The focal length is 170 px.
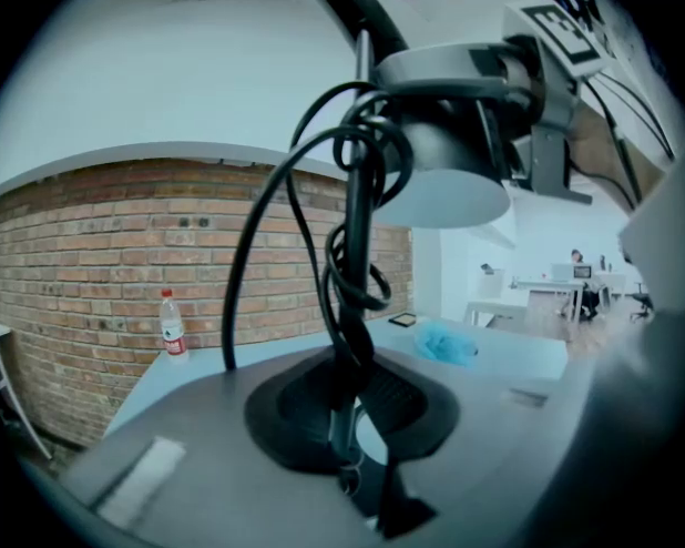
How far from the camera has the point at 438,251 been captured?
876 millimetres

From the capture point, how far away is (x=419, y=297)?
98.8 cm

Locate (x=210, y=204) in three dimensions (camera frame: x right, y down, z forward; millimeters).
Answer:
(-459, -236, 461)

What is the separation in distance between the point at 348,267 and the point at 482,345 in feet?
2.221

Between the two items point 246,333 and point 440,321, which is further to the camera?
point 440,321

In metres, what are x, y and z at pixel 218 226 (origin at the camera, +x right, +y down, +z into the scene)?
(-0.426, -0.159, 0.486)

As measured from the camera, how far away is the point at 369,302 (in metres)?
0.091

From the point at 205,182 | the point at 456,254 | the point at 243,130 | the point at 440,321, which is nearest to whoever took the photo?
the point at 243,130

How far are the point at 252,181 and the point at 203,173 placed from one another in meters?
0.184

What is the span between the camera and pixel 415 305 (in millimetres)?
1014

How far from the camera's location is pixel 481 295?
1160mm

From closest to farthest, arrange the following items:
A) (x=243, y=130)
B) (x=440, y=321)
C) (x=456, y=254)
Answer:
(x=243, y=130) → (x=440, y=321) → (x=456, y=254)

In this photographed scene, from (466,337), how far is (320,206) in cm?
72.5

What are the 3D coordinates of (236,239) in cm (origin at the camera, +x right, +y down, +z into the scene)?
(-37.1, -12.0, 52.0)

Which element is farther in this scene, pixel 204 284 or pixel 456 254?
pixel 456 254

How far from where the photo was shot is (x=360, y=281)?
9.5cm

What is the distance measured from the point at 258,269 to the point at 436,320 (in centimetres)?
88.4

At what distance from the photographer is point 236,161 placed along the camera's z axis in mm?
468

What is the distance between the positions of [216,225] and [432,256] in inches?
41.56

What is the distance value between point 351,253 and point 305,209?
2.048 feet

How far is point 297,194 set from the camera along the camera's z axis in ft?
2.039

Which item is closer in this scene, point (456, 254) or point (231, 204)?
point (231, 204)

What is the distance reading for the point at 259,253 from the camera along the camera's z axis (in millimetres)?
566
